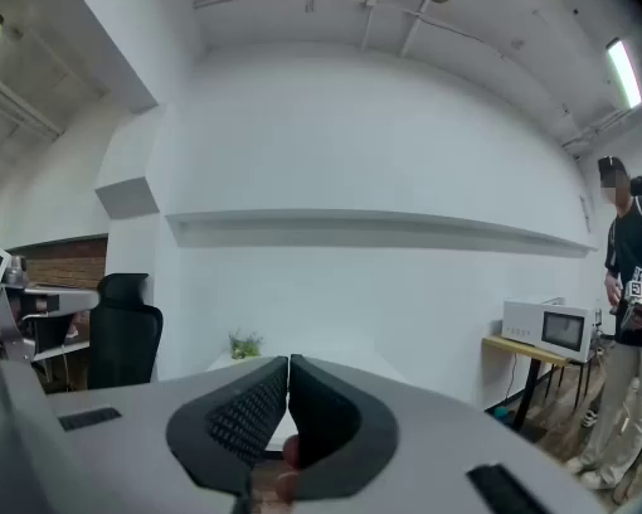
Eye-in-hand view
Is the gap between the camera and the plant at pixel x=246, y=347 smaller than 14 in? no
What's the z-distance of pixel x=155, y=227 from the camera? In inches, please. roughly 29.1 in
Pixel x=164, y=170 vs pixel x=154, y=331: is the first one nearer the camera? no
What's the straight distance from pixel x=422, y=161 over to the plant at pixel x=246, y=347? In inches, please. roughly 54.7 in
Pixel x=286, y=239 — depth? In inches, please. roughly 39.6 in
